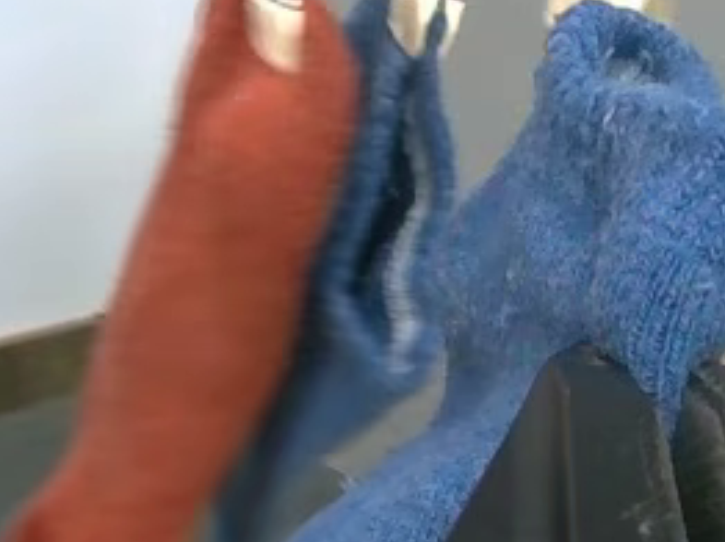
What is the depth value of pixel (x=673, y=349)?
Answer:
8.8 cm.
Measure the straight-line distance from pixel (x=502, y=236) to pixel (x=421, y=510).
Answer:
3.6 cm.
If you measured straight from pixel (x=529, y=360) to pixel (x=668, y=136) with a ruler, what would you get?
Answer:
2.5 cm.
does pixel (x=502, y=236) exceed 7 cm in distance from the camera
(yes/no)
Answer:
Yes.
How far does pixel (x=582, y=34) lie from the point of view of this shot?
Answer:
12.4 cm.
